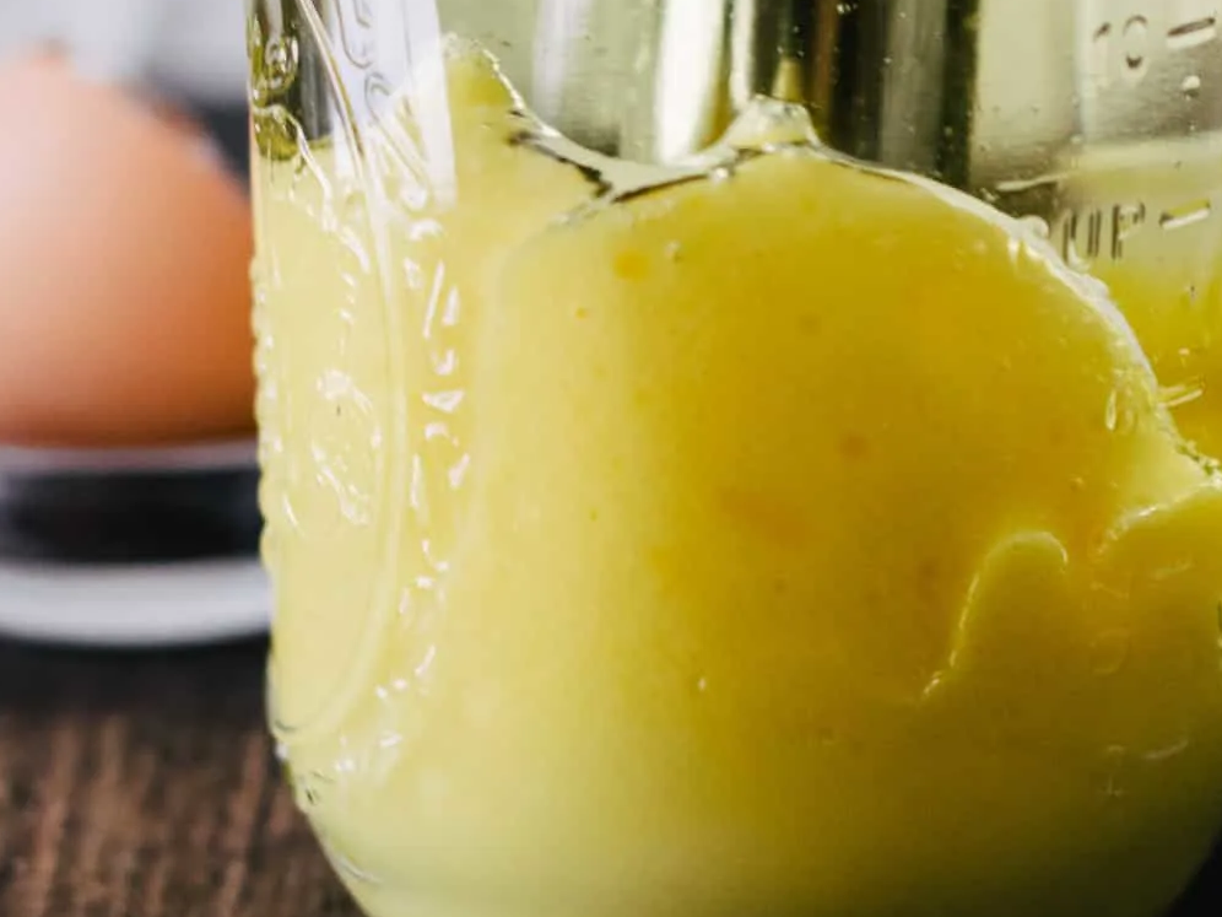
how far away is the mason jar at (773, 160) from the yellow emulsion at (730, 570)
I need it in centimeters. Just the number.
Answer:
3
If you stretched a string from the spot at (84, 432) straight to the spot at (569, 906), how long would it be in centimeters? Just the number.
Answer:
11
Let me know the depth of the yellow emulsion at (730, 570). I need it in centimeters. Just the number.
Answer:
34
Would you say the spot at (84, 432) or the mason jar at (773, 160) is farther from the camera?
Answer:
spot at (84, 432)
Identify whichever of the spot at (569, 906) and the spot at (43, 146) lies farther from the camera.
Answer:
spot at (43, 146)
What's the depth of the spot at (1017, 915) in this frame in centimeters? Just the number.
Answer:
35
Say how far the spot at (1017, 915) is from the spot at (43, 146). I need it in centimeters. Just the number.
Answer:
14
